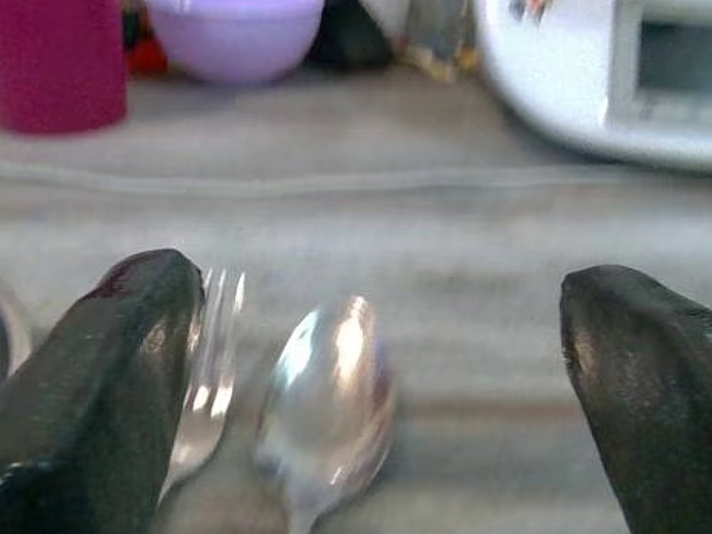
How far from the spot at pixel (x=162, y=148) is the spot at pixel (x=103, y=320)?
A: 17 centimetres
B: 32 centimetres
B
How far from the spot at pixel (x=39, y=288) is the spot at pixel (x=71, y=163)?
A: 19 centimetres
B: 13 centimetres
B
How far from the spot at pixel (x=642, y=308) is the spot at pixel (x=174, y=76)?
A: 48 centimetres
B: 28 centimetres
A
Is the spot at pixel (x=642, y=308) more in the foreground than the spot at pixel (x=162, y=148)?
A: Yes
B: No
A
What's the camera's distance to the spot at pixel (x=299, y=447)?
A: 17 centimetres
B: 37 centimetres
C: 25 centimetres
A
